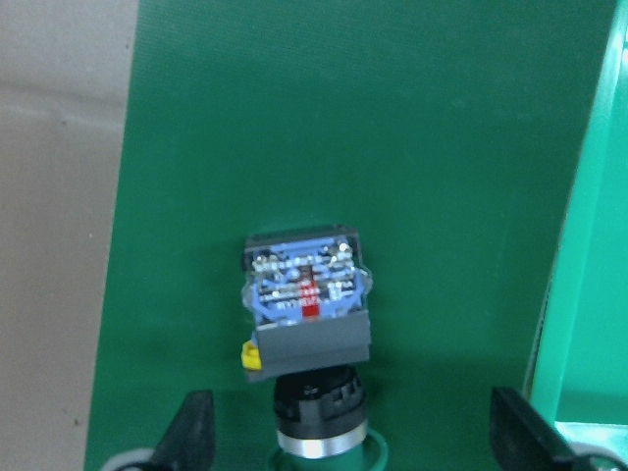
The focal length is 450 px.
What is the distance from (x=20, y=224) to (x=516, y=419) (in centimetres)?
21.8

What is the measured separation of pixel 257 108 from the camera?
0.140 m

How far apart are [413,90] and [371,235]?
1.89 inches

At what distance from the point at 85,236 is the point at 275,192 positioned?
0.119m

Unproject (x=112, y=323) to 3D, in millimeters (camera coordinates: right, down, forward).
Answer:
(-67, 29, 145)

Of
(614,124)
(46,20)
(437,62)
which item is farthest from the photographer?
(614,124)

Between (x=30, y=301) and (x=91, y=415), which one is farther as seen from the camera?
(x=30, y=301)

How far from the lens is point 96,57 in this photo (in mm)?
202

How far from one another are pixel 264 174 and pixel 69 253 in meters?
0.126

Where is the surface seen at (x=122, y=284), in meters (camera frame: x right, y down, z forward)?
(-0.063, 0.016, 0.144)

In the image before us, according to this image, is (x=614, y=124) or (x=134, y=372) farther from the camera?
(x=614, y=124)

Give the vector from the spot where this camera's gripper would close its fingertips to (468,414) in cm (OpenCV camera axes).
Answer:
(4.2, 0.4, 0.1)

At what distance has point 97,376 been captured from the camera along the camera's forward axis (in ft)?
0.483

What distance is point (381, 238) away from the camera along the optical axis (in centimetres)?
14.9

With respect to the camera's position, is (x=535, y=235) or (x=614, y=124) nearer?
(x=535, y=235)

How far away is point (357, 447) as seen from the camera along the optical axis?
0.490 feet

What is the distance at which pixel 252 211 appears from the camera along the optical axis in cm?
14.4

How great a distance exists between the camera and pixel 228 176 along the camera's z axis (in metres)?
0.142

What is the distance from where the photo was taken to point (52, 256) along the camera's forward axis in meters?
0.213

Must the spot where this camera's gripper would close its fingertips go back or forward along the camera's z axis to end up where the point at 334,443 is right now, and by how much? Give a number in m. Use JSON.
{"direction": "back", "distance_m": 0.019}

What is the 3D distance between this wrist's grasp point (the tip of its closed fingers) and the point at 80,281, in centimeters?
14.1

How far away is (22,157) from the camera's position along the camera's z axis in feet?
0.674

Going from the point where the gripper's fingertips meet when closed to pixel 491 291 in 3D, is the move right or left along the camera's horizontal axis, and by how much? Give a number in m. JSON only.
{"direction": "right", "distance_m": 0.047}

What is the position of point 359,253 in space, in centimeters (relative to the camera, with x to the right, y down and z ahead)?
(1.2, 0.7, 14.3)

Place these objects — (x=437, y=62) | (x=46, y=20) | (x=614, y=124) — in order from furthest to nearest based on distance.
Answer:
(x=614, y=124)
(x=46, y=20)
(x=437, y=62)

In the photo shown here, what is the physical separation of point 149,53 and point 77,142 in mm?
94

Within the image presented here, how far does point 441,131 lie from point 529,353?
8.3 cm
